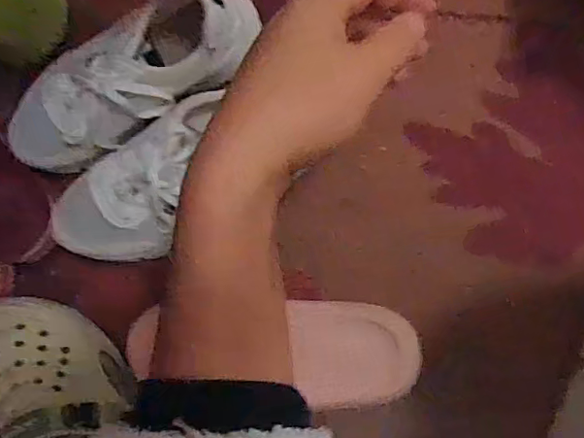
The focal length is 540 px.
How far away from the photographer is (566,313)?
461 millimetres

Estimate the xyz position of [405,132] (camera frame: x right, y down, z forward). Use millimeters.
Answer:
(102, -77, 483)

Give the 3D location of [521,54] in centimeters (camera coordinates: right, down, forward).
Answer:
(20.1, -14.3, 46.7)

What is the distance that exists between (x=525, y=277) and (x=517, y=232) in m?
0.041

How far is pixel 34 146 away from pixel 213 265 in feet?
1.267

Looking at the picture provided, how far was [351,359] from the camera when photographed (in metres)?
0.449

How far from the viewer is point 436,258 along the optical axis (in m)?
0.484

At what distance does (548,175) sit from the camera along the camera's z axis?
46.2 cm

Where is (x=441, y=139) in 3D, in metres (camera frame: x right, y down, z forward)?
(0.134, -0.071, 0.481)

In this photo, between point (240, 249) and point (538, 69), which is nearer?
point (240, 249)

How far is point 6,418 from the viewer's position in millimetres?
478

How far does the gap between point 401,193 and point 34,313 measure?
1.132ft

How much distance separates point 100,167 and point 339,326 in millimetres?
243

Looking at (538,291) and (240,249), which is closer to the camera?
(240,249)

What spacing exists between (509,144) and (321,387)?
266 mm

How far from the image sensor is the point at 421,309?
0.481 meters

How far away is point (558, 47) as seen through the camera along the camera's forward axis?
46.1 cm

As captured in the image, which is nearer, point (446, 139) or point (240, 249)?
point (240, 249)

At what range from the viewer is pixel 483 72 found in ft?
1.545

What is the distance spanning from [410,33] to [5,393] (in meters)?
0.447

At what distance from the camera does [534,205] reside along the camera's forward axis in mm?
466
